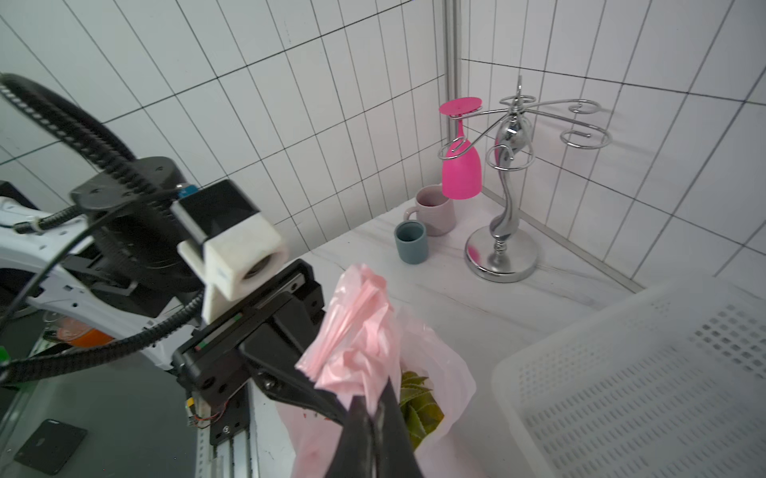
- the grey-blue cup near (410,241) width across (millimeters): 71
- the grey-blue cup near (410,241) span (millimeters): 99
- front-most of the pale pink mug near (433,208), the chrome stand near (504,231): chrome stand
